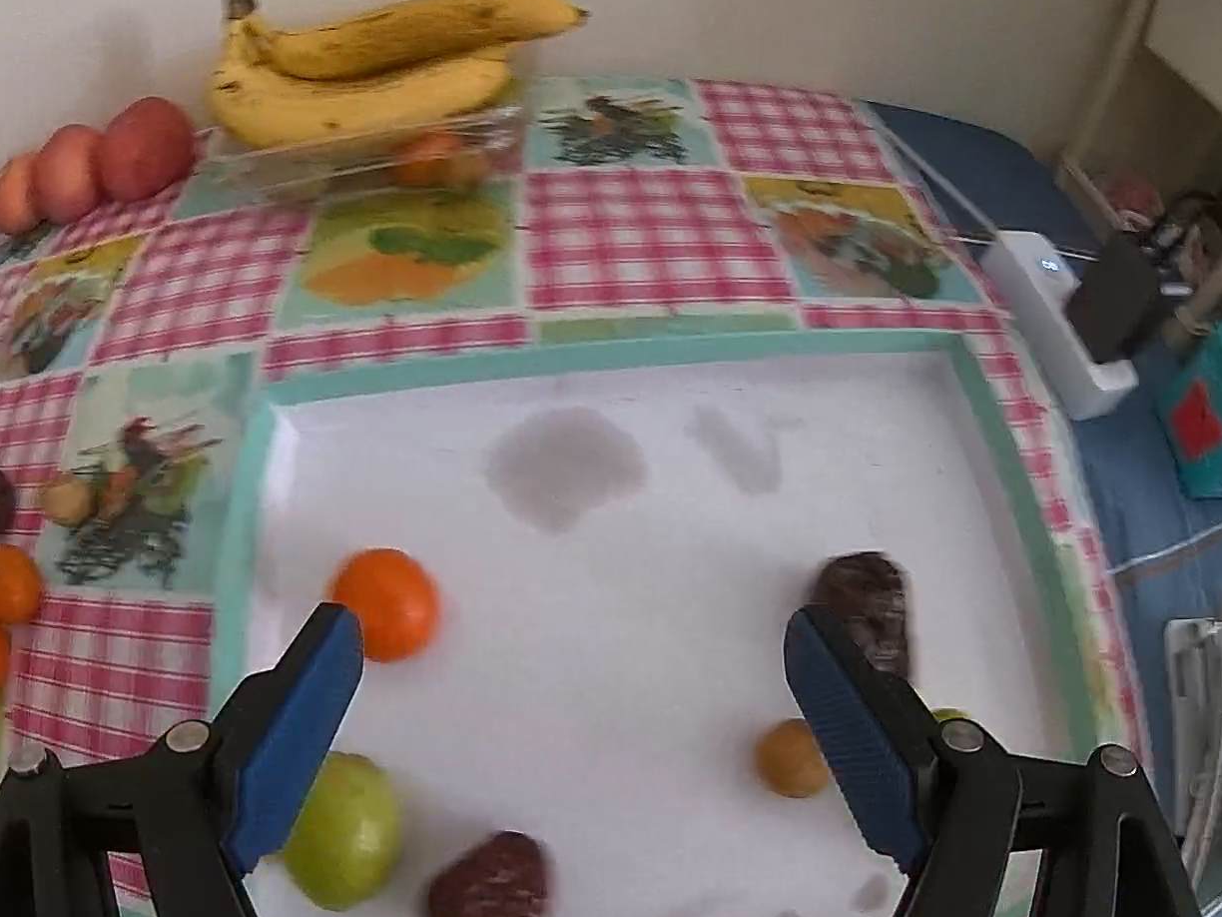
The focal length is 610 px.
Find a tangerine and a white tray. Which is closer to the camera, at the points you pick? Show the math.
Tangerine: pixel (387, 603), depth ≈ 17.4 cm
White tray: pixel (1001, 420), depth ≈ 20.6 cm
Comparison: 17.4 < 20.6
Closer: tangerine
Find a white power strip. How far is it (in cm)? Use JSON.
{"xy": [1056, 315], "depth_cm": 24.8}
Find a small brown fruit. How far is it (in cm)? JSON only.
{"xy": [791, 756], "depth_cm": 15.5}
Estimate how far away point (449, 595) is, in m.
0.204
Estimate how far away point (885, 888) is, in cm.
14.7
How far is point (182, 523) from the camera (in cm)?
22.1
